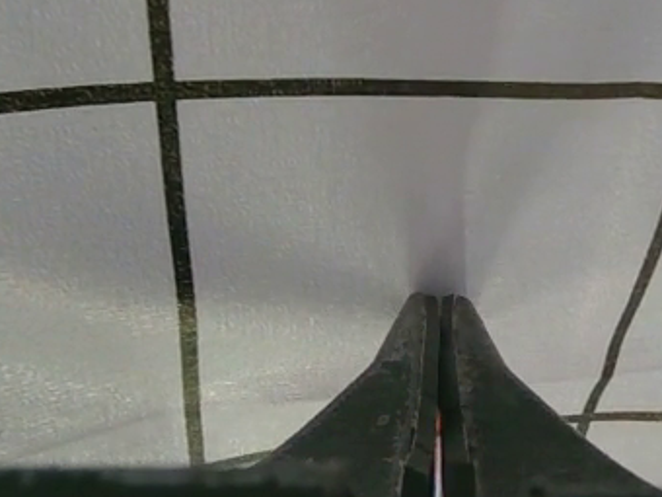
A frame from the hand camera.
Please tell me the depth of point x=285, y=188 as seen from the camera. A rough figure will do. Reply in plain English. Point x=285, y=188 sits 6 in from the camera.
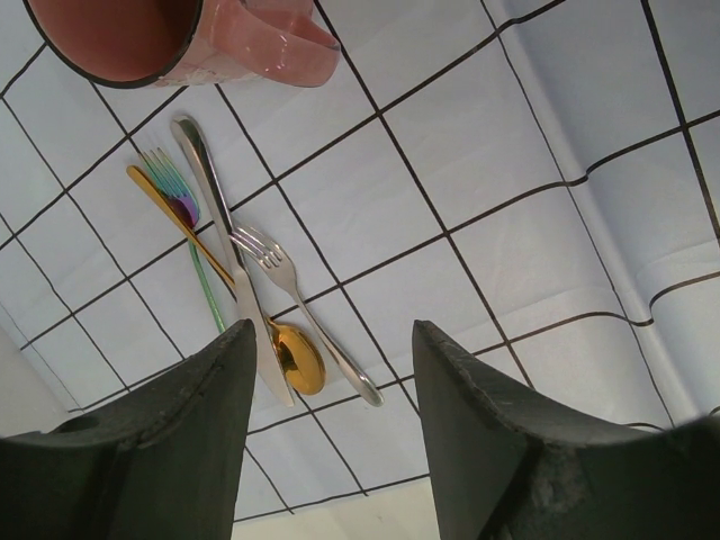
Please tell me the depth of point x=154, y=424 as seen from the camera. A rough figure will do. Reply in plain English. Point x=154, y=424 sits 3 in from the camera.
